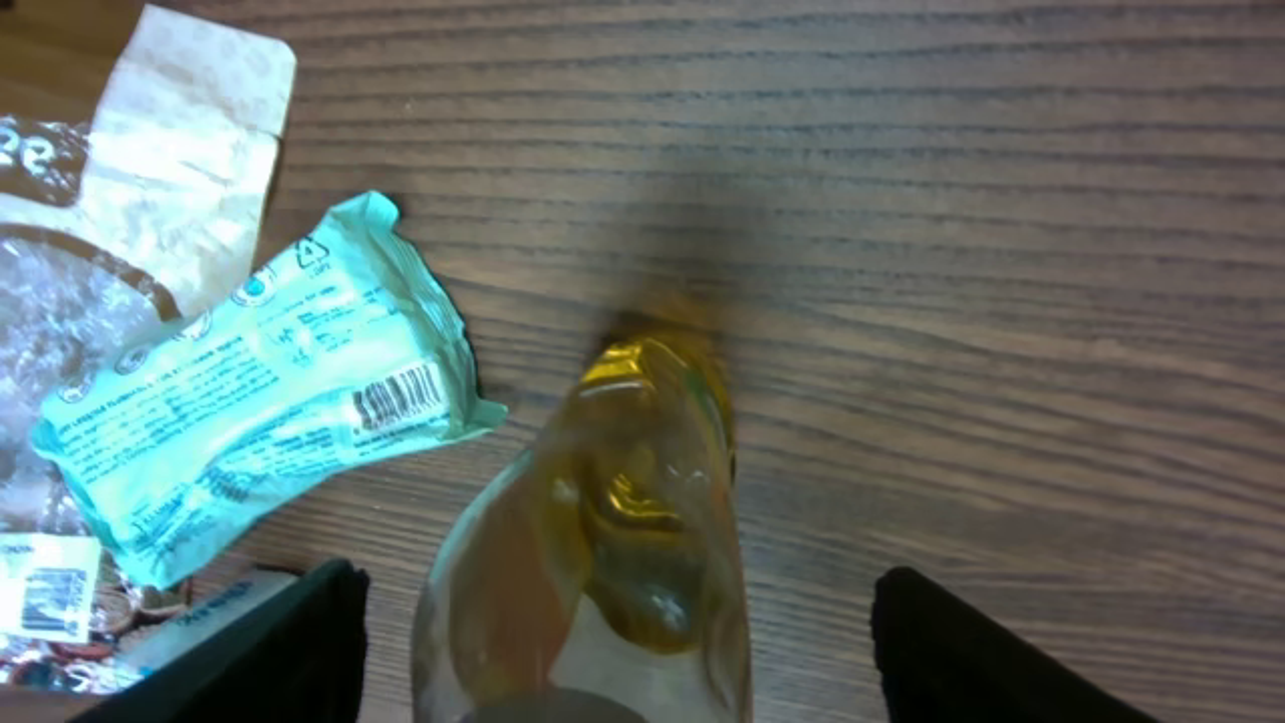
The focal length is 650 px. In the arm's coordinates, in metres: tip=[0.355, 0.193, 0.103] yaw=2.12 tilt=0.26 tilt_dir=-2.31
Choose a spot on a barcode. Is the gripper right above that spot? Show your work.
Barcode: at (398, 398)
Going straight down, the gripper lands at: (664, 407)
Offset right in the picture ~ -0.076 m
Offset up in the picture ~ 0.006 m
Picture right, in the arm's axes = (cos(yaw), sin(yaw)) = (cos(2.12), sin(2.12)) = (-0.522, 0.853)
Picture up, in the arm's axes = (-sin(yaw), cos(yaw)) = (-0.853, -0.522)
Move = offset right * picture right + offset up * picture up = -0.076 * (-0.522, 0.853) + 0.006 * (-0.853, -0.522) = (0.035, -0.068) m
New position = tip + move = (0.355, 0.193) + (0.035, -0.068) = (0.390, 0.125) m
Distance to move = sqrt(0.035**2 + (-0.068)**2) = 0.076 m
Lined up (within 0.02 m)? 0.076 >= 0.02, so no
